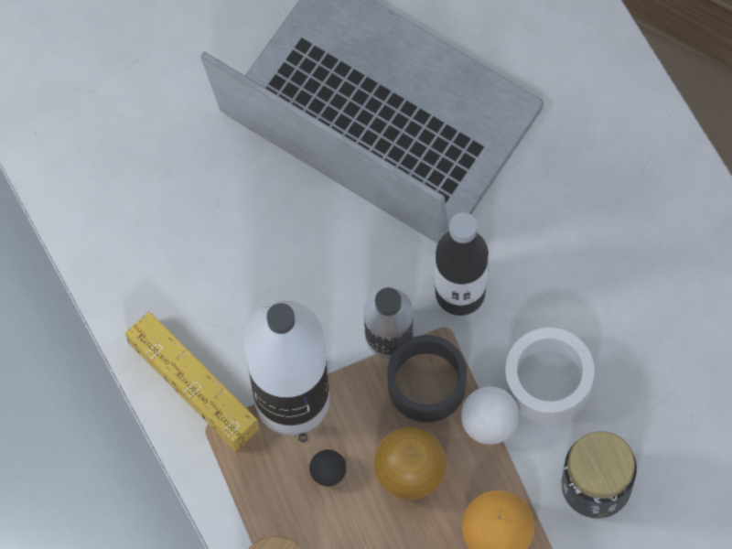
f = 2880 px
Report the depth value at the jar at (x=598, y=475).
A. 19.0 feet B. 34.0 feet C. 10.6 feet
C

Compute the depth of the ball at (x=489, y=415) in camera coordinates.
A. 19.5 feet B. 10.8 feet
B

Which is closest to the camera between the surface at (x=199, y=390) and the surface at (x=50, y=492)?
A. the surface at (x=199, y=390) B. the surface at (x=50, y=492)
A

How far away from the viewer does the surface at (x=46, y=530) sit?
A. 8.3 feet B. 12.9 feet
B

